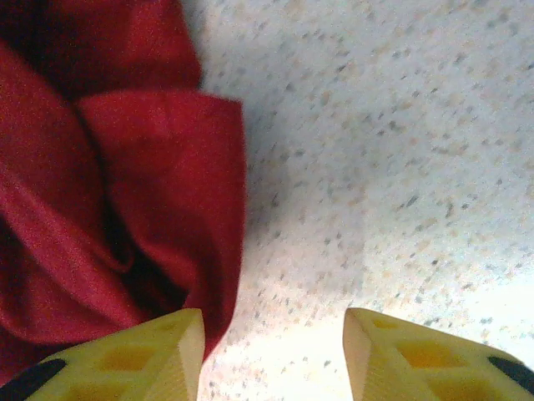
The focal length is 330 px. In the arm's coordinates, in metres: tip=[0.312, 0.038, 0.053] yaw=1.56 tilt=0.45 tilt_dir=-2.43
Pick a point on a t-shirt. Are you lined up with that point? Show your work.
T-shirt: pixel (118, 184)
Where the gripper would land: (304, 275)
Offset right in the image ≈ -0.071 m
Offset up in the image ≈ 0.039 m
Image right, in the arm's axes = (cos(yaw), sin(yaw)) = (cos(1.56), sin(1.56)) = (0.011, 1.000)
Image up, in the arm's axes = (-sin(yaw), cos(yaw)) = (-1.000, 0.011)
Move = offset right * image right + offset up * image up = -0.071 * (0.011, 1.000) + 0.039 * (-1.000, 0.011) = (-0.040, -0.071) m
New position = tip + move = (0.312, 0.038) + (-0.040, -0.071) = (0.272, -0.033) m
Distance to move = sqrt((-0.040)^2 + (-0.071)^2) = 0.081 m
Lined up (within 0.02 m)? 0.081 >= 0.02, so no
